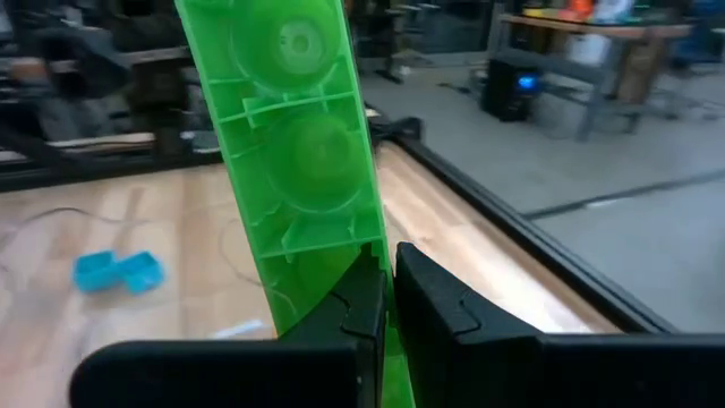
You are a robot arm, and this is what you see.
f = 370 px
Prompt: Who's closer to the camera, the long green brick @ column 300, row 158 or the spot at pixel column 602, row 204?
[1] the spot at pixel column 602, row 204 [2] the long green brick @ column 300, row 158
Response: [2]

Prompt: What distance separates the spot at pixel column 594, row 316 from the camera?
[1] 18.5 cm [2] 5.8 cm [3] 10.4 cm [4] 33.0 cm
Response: [4]

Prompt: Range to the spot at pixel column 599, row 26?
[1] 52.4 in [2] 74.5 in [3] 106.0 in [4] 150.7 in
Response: [3]

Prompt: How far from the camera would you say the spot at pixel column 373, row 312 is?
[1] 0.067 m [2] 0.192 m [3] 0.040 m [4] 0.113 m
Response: [1]

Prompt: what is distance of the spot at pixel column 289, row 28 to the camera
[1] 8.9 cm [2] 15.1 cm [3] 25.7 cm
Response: [1]

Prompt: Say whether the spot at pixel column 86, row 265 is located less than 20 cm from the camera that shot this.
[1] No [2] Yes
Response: [1]

